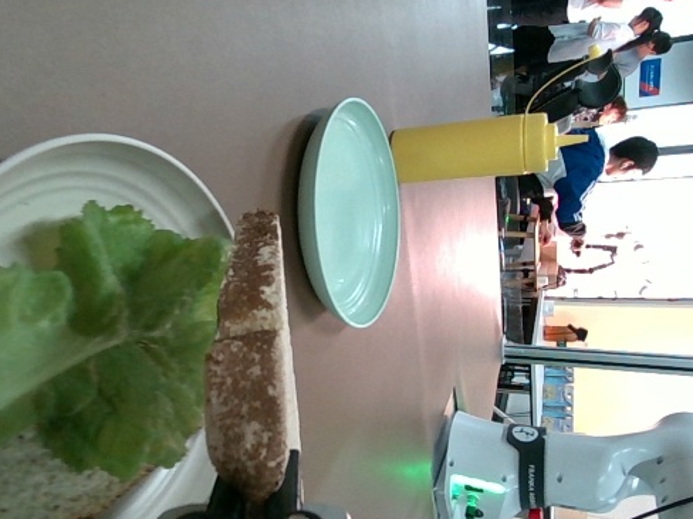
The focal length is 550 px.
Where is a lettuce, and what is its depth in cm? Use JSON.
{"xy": [85, 352], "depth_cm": 20.5}
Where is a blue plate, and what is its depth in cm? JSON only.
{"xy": [347, 183], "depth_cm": 51.6}
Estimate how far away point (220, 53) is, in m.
0.347
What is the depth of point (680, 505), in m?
0.723
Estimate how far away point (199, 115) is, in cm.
32.8
